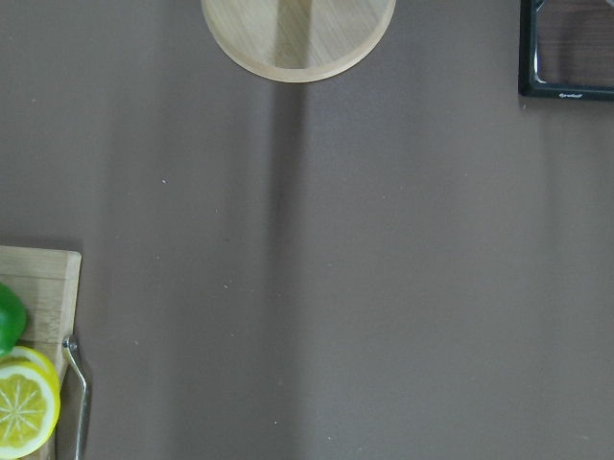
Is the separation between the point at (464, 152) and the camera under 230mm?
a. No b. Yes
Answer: a
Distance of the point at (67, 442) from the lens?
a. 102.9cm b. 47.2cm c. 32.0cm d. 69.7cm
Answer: c
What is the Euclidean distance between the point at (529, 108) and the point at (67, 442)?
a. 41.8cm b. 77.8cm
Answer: a
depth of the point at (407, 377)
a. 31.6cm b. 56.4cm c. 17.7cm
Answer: a
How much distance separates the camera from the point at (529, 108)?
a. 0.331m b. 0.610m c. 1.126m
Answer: a
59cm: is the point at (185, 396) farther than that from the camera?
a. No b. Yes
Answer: a
